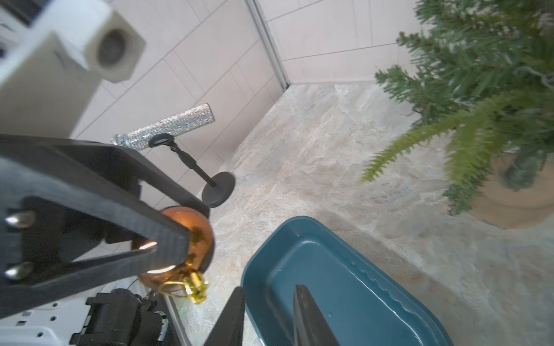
[INFO] which nearer the spot at pixel (482, 131) or the spot at pixel (402, 225): spot at pixel (482, 131)
[INFO] point-to-point distance the spot at pixel (402, 225)–the spot at pixel (482, 131) (cm): 20
[INFO] camera depth of the spot at pixel (265, 228) (cm): 44
[INFO] point-to-point distance the spot at pixel (277, 123)–the spot at pixel (132, 271) (cm): 60
[INFO] the spot at pixel (132, 271) range from camera (cm): 10
[INFO] the spot at pixel (485, 323) distance from viewpoint (cm): 22
[INFO] the spot at pixel (277, 123) z distance from camera (cm): 65
[INFO] the spot at pixel (356, 280) z-depth (cm): 30
